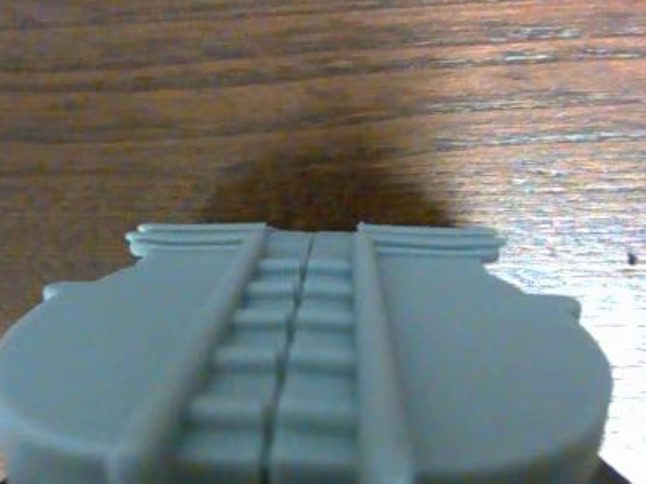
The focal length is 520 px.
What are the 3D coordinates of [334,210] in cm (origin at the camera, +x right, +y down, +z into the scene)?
(0.2, -0.6, 9.5)

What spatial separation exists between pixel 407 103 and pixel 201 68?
3.6 cm

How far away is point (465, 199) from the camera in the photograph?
0.307 ft

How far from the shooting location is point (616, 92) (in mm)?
87

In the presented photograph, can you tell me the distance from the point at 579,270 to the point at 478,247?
0.087 feet

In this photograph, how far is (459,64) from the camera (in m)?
0.087

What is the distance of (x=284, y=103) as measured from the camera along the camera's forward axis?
0.090 m

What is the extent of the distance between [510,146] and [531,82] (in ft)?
0.036

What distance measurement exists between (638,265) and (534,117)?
3.4 cm

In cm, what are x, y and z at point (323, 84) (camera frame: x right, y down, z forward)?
(0.0, -2.7, 8.8)

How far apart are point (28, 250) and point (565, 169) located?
0.101 metres

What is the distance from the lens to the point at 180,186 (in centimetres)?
9.5

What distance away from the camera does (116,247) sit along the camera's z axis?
0.325 ft

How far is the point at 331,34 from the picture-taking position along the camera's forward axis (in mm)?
86

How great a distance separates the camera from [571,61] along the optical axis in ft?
0.282

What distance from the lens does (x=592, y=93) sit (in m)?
0.087

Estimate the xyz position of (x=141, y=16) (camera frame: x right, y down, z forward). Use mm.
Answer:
(-31, -38, 86)

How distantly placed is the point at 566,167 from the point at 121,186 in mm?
80
